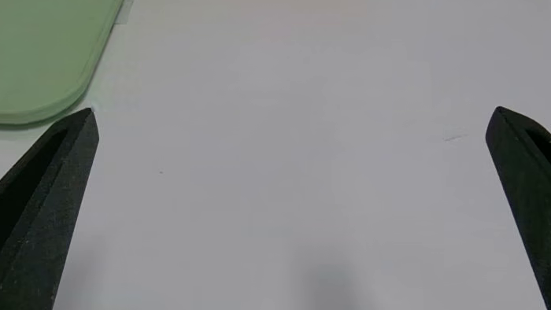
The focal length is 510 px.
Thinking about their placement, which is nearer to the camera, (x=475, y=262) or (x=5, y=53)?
(x=475, y=262)

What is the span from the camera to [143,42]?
1.030 feet

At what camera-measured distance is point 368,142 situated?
0.881 feet

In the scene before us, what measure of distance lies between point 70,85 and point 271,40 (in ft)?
0.416

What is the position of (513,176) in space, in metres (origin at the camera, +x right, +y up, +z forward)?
(0.051, -0.005, 0.112)

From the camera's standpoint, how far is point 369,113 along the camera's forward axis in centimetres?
28.5

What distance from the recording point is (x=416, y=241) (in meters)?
0.227

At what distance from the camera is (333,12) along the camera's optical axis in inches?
14.07

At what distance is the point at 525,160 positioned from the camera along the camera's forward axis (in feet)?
0.347

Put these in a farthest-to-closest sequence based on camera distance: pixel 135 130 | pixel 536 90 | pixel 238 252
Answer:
1. pixel 536 90
2. pixel 135 130
3. pixel 238 252

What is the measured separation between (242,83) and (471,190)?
13.4 cm

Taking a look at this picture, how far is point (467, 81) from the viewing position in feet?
1.033

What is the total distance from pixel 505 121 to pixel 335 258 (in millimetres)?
117

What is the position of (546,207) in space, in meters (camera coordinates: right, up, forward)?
(0.050, -0.010, 0.097)

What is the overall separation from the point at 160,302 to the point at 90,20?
0.206 metres

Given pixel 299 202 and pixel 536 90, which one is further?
pixel 536 90

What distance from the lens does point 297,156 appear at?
0.842 ft

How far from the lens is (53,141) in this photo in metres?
0.102

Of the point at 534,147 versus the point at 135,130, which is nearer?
the point at 534,147

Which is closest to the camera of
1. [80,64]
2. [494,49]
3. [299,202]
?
[299,202]

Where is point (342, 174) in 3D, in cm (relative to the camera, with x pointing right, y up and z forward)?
(3.2, -0.9, 25.1)

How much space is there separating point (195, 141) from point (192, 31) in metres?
0.101

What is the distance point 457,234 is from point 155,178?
0.458 feet
